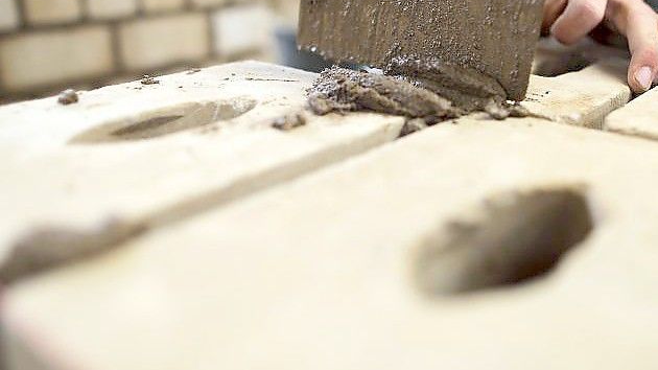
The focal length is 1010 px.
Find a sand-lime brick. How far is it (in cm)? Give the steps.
Pixel: (164, 41)
Edge pixels: (119, 47), (208, 35)
Size in the image = sqrt((208 - 119)^2 + (47 - 35)^2) = 90 px
Physical size ≈ 21.0 cm
Distance from the camera = focal length * physical size / size in the image = 1010 * 21.0 / 90 = 235.7 cm
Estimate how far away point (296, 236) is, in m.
0.810
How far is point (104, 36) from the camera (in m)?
2.219
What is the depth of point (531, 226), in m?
0.897
